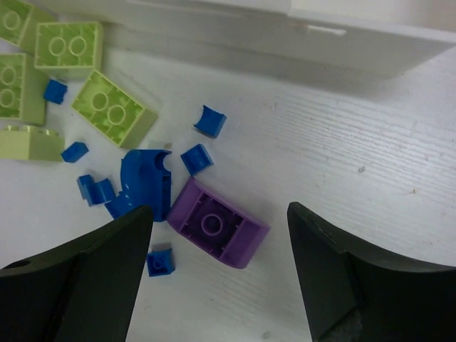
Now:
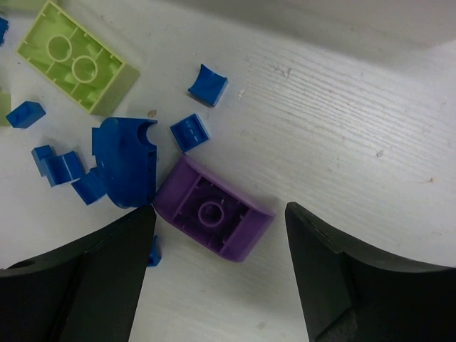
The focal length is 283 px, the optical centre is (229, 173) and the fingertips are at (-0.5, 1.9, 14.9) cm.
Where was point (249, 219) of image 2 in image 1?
[243, 228]
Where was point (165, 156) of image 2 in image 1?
[178, 180]
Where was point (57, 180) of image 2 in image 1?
[94, 201]
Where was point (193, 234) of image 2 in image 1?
[197, 242]
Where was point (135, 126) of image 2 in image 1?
[153, 155]
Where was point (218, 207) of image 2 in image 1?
[217, 218]
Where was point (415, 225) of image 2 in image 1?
[404, 235]
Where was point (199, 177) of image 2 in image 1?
[201, 193]
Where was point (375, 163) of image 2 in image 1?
[359, 178]
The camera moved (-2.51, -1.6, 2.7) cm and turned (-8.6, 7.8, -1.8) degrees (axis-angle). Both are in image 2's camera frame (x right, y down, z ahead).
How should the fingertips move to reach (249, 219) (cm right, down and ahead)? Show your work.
Same point in image 1: (243, 228)
Lens distortion: small
Corrected for the turn = (243, 228) rotated by (8.6, -7.8, 1.8) degrees = (203, 185)
Disparity in x = 203 - 249 = -46 px
Pixels from centre = 203 - 229 = -26 px
Depth = (focal length × move right - pixels from centre × move ahead) / disparity = (283 × (-2.51) - (-26) × 2.7) / (-46) = (-710.33 - (-70.2)) / (-46) = -640.13 / (-46) = 13.9 cm
Right of the camera = (x - centre x) × depth / focal length = (249 - 229) × 13.9 / 283 = 1.0 cm
Down from the camera = (y - centre y) × depth / focal length = (219 - 173) × 13.9 / 283 = 2.3 cm
Offset = (right, down, depth) - fingertips = (1.0, 2.3, 13.9) - (-0.5, 1.9, 14.9) = (1.5, 0.4, -1.0) cm
Would the fingertips close on that exact spot? yes
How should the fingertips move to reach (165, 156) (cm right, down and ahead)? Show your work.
Same point in image 1: (178, 180)
Lens distortion: small
Corrected for the turn = (178, 180) rotated by (8.6, -7.8, 1.8) degrees = (137, 134)
Disparity in x = 137 - 165 = -28 px
Pixels from centre = 137 - 229 = -92 px
Depth = (focal length × move right - pixels from centre × move ahead) / disparity = (283 × (-2.51) - (-92) × 2.7) / (-28) = (-710.33 - (-248.4)) / (-28) = -461.93 / (-28) = 16.5 cm
Right of the camera = (x - centre x) × depth / focal length = (165 - 229) × 16.5 / 283 = -3.7 cm
Down from the camera = (y - centre y) × depth / focal length = (156 - 173) × 16.5 / 283 = -1.0 cm
Offset = (right, down, depth) - fingertips = (-3.7, -1.0, 16.5) - (-0.5, 1.9, 14.9) = (-3.2, -2.9, 1.6) cm
Would the fingertips close on that exact spot? no
